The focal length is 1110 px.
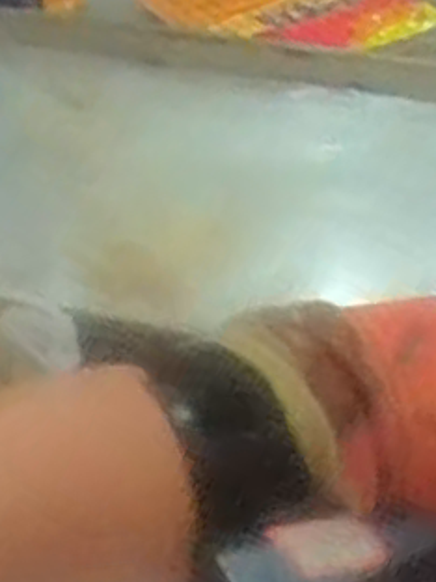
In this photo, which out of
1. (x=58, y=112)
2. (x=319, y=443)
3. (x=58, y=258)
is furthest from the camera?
(x=58, y=112)

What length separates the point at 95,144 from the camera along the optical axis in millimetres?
929

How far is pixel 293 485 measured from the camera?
28.1 centimetres

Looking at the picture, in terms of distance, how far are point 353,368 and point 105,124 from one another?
0.68m

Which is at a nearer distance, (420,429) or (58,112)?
(420,429)

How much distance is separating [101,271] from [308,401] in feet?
1.71

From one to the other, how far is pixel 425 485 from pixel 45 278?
0.54 metres

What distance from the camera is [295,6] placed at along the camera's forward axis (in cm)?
125.5

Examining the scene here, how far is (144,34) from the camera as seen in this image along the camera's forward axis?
3.423ft

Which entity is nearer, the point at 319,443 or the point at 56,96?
the point at 319,443

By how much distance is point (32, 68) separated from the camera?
103.0cm

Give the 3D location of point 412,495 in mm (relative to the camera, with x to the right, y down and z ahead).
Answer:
(51, 53, 287)

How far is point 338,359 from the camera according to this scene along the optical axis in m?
0.31

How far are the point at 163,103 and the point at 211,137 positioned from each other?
0.187 ft

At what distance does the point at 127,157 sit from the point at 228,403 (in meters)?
0.65

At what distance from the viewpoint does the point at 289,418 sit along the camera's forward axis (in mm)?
292

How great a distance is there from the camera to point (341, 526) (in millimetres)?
275

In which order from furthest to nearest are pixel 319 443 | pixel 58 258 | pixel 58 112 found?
pixel 58 112 > pixel 58 258 > pixel 319 443

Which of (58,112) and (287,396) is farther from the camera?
(58,112)

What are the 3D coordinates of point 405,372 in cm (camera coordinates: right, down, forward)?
(5.2, 2.3, 30.8)

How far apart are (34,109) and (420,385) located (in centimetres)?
72.3

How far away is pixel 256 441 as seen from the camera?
0.28m

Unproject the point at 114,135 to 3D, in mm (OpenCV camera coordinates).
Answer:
(-87, -129, 944)
